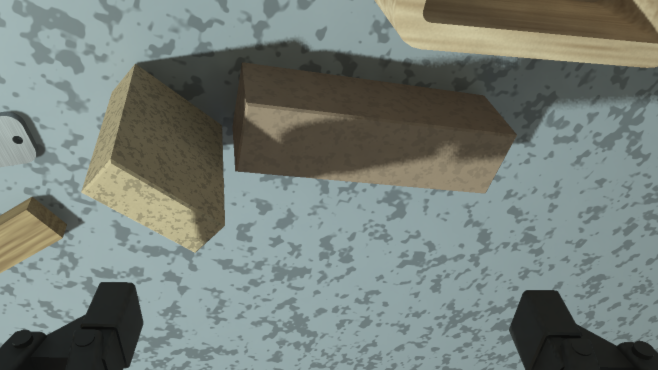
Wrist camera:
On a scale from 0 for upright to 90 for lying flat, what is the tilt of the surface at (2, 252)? 90°
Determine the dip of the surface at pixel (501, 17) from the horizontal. 90°
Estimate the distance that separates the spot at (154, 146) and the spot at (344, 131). 67 millimetres
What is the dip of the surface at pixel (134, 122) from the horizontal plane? 90°
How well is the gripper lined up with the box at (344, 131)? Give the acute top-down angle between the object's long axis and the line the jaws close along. 11°
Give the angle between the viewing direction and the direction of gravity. 40°
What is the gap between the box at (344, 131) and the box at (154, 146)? 4 millimetres
